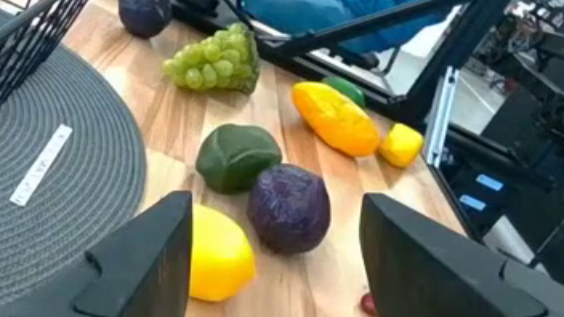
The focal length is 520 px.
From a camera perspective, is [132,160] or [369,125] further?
[369,125]

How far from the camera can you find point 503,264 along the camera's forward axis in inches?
3.05

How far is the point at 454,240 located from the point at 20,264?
0.24 m

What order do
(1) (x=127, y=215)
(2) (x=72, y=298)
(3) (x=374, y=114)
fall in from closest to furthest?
(2) (x=72, y=298), (1) (x=127, y=215), (3) (x=374, y=114)

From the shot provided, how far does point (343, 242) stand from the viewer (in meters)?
0.45

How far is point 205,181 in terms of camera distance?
40.5 centimetres

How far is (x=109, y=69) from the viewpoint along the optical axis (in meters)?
0.48

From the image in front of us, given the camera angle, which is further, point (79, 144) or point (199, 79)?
point (199, 79)

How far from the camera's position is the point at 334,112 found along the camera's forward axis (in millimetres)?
588

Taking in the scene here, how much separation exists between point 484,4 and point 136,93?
1.665ft

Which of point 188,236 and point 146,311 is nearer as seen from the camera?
point 146,311

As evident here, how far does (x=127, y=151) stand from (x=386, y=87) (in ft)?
1.87

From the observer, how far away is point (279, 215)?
1.202ft

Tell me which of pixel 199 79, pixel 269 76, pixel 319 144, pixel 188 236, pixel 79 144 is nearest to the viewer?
pixel 188 236

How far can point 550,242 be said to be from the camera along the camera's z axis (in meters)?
2.69

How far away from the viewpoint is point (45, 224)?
290 mm

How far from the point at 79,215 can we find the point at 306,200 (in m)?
0.15

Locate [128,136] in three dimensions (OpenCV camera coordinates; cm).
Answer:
(-12.3, -1.7, 40.6)

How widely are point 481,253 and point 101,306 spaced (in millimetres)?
55

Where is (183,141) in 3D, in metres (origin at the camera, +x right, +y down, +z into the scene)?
(-0.086, -0.015, 0.446)

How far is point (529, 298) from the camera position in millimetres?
68

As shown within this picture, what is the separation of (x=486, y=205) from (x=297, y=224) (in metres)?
0.62

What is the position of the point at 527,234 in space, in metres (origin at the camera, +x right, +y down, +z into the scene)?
(1.337, 0.411, 2.974)
